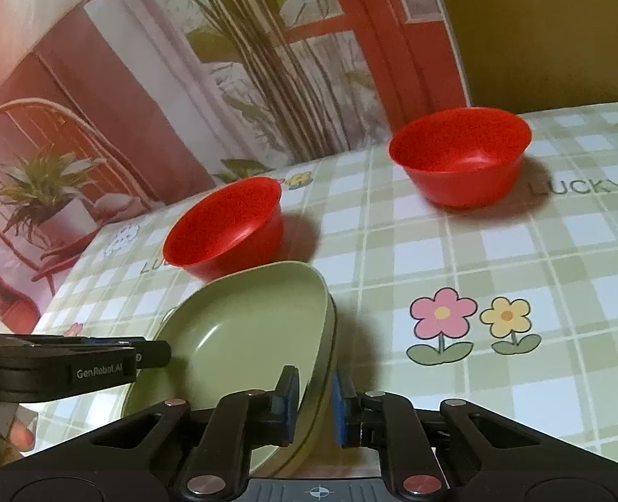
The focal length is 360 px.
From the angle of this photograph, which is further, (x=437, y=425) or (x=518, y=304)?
(x=518, y=304)

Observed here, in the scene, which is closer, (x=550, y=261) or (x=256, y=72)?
(x=550, y=261)

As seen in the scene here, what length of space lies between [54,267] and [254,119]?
23.65 inches

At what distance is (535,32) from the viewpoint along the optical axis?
1.111ft

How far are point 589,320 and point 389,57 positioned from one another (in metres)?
0.354

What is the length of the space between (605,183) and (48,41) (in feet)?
2.198

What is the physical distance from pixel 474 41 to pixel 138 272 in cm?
50.1

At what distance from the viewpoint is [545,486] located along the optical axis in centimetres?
4.4

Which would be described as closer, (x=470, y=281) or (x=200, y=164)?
(x=470, y=281)

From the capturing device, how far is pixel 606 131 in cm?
27.9

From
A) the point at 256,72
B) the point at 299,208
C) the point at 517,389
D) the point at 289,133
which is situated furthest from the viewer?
the point at 289,133

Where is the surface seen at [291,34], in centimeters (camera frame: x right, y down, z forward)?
(-2.1, -25.9, 38.3)

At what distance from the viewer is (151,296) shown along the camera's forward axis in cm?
36.2

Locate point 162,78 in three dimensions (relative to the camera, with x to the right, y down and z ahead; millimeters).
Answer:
(-196, -238, 433)

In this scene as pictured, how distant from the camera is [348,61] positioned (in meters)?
0.400

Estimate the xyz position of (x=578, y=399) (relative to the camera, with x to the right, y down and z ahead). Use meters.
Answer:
(0.136, 0.070, 0.136)

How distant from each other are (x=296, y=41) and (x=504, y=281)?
35.3 cm

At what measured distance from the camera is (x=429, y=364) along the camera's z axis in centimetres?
19.1

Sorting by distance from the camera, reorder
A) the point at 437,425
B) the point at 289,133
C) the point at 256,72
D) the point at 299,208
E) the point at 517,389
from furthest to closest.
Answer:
the point at 289,133, the point at 256,72, the point at 299,208, the point at 517,389, the point at 437,425

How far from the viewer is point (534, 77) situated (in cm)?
38.1

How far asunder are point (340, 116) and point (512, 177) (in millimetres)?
269

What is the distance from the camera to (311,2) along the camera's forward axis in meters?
0.352

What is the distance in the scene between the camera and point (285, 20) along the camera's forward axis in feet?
1.222
